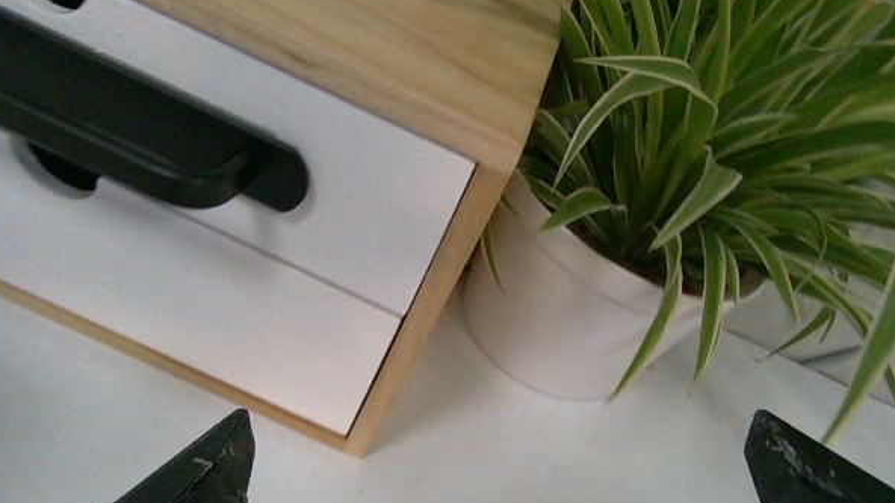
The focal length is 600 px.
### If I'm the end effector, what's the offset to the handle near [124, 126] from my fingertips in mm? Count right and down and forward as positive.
[-117, -16, 130]

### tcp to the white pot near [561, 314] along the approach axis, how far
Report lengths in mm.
233

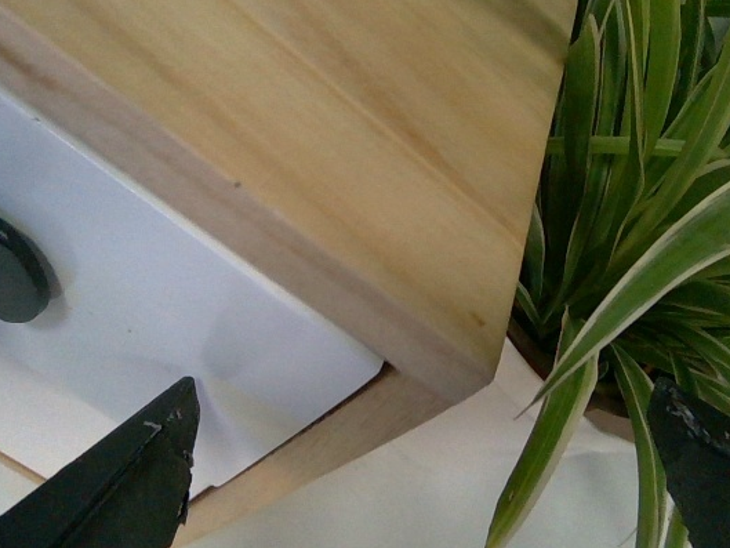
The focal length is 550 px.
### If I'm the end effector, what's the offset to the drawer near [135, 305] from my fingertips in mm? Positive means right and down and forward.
[-50, -15, 6]

